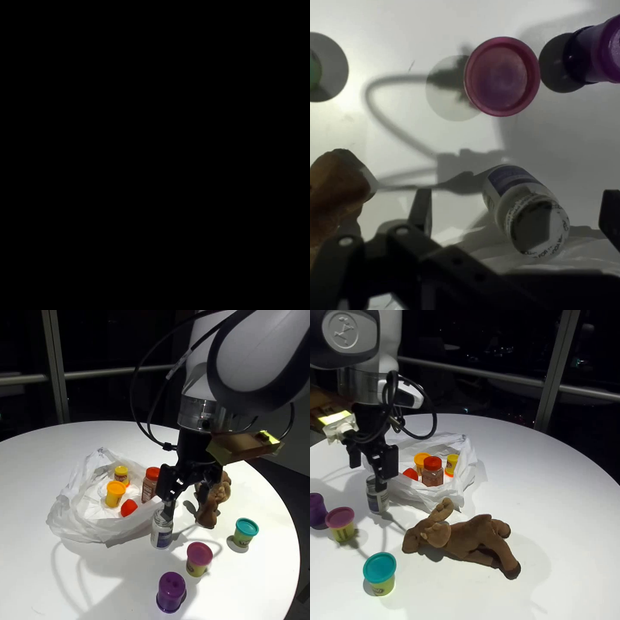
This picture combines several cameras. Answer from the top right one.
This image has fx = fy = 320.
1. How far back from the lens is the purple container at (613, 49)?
0.21 meters, roughly.
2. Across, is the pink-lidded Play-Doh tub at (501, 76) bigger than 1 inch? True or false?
True.
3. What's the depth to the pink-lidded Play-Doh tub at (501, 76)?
I'd estimate 0.21 meters.
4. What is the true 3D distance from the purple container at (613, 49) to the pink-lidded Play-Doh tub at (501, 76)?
Straight line: 0.08 meters.
